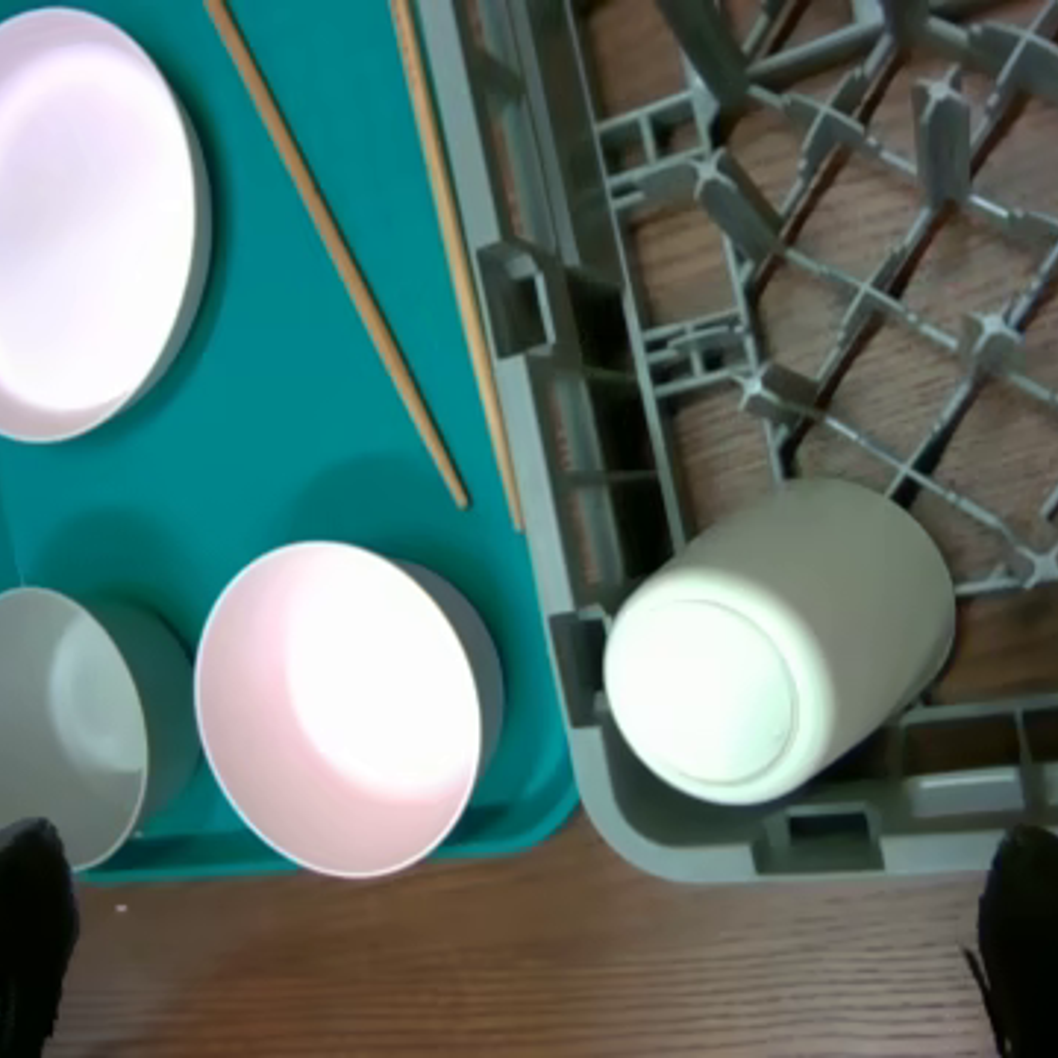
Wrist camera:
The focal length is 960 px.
In the picture, is moving to the white plate near [57, 218] from the centre a move towards or away from the left edge? -> towards
Which way should I slide the crop box to centre the white cup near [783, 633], right or left? -> right
